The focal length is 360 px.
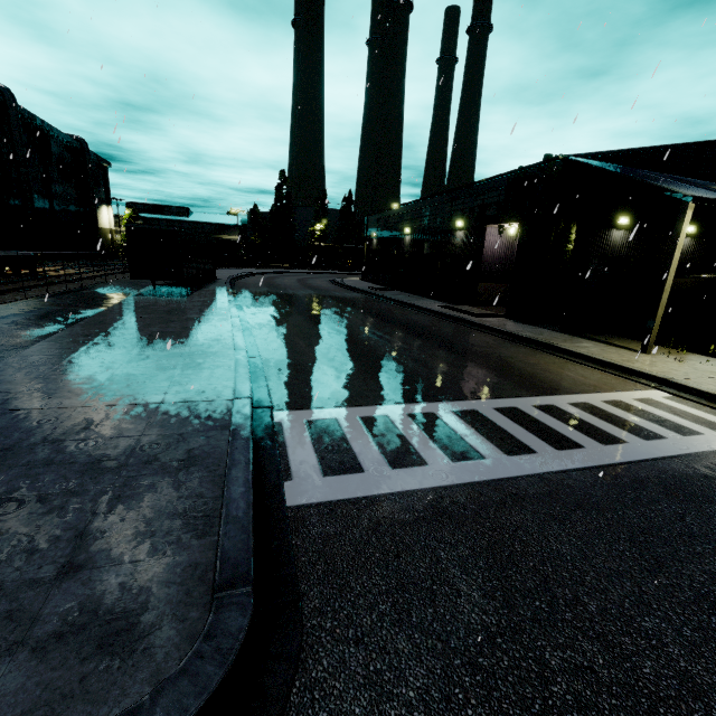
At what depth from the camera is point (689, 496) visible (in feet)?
17.2

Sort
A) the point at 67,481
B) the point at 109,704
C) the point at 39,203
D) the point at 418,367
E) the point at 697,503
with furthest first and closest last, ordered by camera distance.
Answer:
1. the point at 39,203
2. the point at 418,367
3. the point at 697,503
4. the point at 67,481
5. the point at 109,704

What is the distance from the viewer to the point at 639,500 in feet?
16.6

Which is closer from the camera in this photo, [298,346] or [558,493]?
[558,493]

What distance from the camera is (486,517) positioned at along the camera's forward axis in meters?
4.52

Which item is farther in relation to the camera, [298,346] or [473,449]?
[298,346]

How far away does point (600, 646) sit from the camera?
3.05 m

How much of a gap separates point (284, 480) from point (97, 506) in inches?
83.3

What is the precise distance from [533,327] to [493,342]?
4.39 metres

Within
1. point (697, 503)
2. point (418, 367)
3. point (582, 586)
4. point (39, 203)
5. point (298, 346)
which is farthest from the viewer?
point (39, 203)

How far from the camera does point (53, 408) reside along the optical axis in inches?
238

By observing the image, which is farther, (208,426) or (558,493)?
(208,426)

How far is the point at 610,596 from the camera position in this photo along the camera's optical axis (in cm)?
352

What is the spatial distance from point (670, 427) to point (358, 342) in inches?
354

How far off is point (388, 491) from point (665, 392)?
9.54m

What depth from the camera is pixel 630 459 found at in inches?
244

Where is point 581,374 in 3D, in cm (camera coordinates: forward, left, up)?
(1114, -695, -50)

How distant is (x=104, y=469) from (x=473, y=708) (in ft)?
15.2

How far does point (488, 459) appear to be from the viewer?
19.3ft

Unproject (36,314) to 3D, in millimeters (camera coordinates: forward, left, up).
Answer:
(14281, 12831, 1718)

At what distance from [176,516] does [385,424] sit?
395 centimetres

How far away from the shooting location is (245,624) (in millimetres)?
2742

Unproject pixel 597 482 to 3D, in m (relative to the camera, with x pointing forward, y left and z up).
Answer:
(5.43, -3.64, -1.89)
